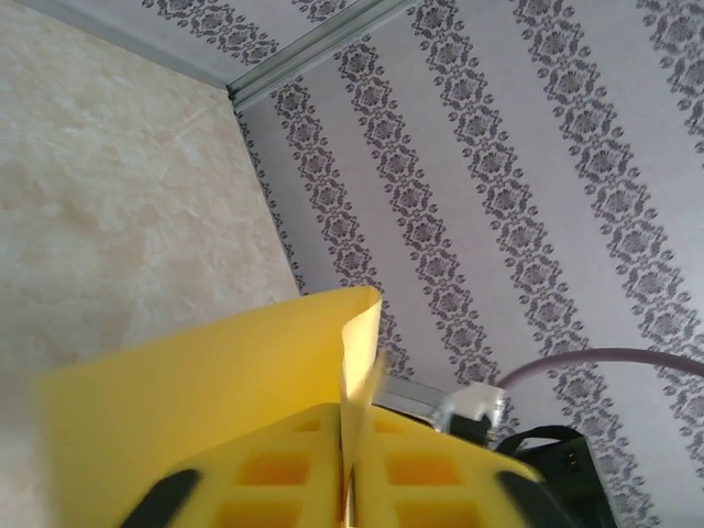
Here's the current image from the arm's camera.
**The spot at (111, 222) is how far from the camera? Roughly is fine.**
0.42 m

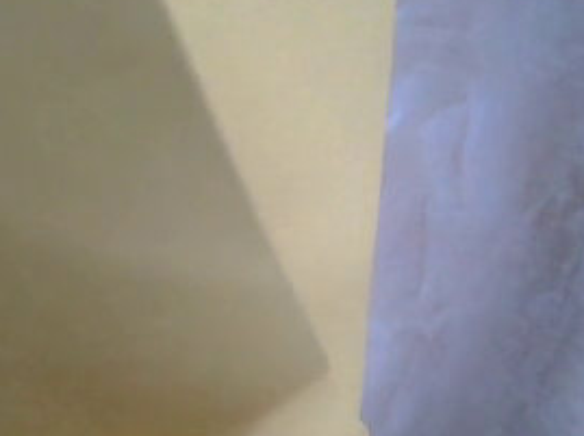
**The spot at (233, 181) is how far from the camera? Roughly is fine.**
0.09 m

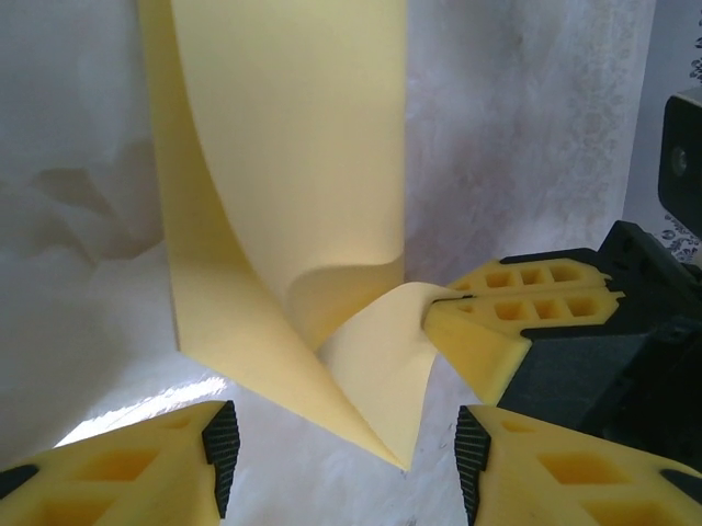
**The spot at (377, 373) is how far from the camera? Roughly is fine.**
0.18 m

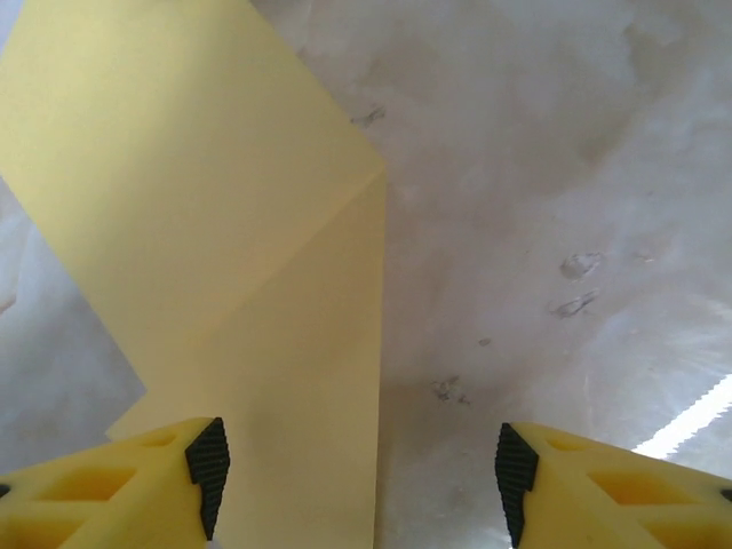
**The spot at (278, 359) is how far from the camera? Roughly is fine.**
0.13 m

